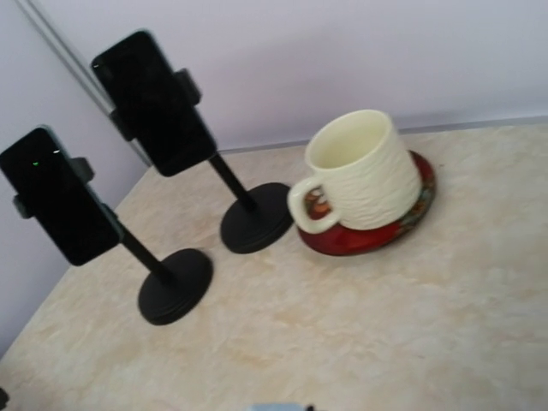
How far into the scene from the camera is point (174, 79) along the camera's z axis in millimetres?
401

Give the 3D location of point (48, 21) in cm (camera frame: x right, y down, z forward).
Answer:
(-42.9, -35.7, 75.5)

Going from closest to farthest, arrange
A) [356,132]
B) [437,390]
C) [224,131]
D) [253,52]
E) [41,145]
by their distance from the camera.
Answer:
[437,390], [41,145], [356,132], [253,52], [224,131]

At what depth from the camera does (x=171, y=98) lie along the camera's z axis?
41.1cm

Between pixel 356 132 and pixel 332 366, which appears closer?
pixel 332 366

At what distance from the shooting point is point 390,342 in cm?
34.8

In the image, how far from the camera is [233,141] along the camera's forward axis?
30.53 inches

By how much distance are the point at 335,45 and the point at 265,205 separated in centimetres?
21.8

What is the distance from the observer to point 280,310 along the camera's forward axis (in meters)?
0.438

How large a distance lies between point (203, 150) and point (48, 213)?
173 millimetres

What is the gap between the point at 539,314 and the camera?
29.5 cm

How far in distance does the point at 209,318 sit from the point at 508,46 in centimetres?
44.2

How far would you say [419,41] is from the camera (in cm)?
46.3

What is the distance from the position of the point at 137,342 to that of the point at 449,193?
40.2 centimetres

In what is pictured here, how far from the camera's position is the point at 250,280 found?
0.494 m

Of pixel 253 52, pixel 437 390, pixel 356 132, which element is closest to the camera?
pixel 437 390

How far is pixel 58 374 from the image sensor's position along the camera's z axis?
0.550m

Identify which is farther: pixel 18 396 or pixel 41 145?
pixel 18 396

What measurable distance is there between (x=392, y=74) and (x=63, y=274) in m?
0.697

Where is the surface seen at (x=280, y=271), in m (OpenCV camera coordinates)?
(0.012, 0.073, 0.479)

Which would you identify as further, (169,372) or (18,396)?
(18,396)

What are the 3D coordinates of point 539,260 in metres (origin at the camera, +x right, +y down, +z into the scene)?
(0.223, 0.045, 0.325)
